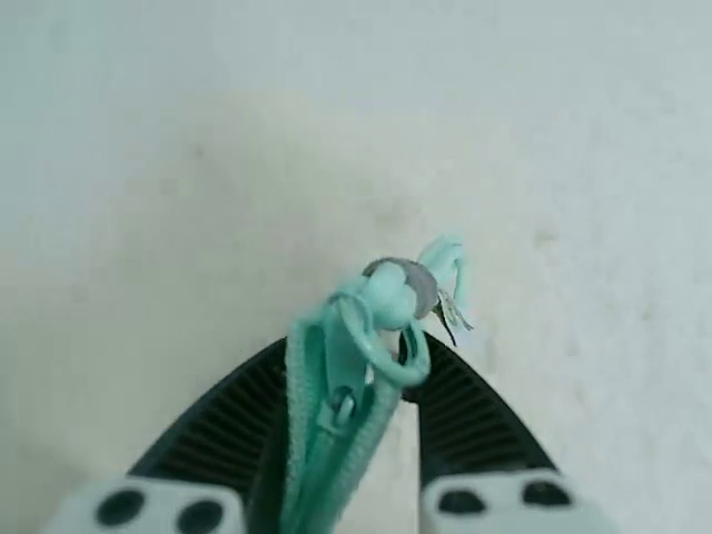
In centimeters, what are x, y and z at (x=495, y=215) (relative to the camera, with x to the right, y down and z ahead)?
(8.5, -3.4, 32.8)

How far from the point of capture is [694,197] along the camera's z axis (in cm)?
32.5

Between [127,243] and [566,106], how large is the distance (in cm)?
31.1

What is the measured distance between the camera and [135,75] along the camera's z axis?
35.4cm

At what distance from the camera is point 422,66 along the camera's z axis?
0.338 meters

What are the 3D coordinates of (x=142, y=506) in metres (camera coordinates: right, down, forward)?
(-0.032, 0.034, 0.071)

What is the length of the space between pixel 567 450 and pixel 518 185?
0.168 m

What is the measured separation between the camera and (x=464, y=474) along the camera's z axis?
0.274ft

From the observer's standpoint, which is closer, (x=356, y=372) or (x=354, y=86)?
(x=356, y=372)

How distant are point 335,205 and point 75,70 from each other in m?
0.217

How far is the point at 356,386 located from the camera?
114 mm

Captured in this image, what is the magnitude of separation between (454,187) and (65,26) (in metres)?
0.307

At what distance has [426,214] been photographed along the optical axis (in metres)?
0.333

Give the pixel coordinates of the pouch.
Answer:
(323, 467)

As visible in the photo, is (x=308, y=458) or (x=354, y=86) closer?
(x=308, y=458)

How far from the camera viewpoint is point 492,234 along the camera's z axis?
32.5 cm

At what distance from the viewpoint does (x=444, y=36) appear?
336 mm
